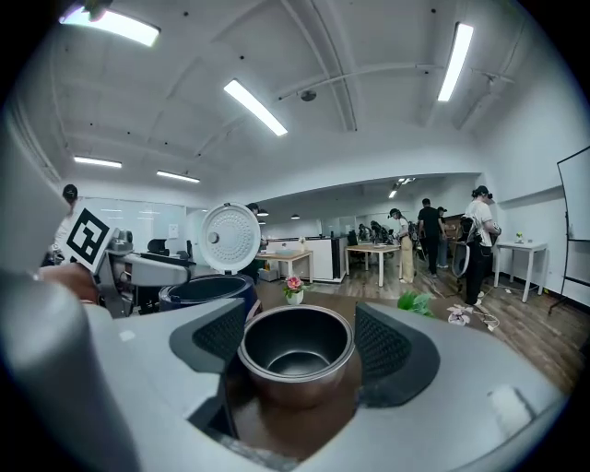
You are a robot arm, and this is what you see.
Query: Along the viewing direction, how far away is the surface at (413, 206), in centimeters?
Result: 388.4 centimeters from the camera.
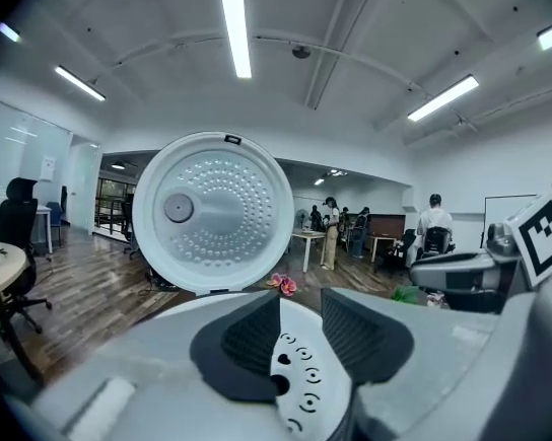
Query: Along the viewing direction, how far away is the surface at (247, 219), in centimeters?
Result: 26.6 centimeters from the camera.
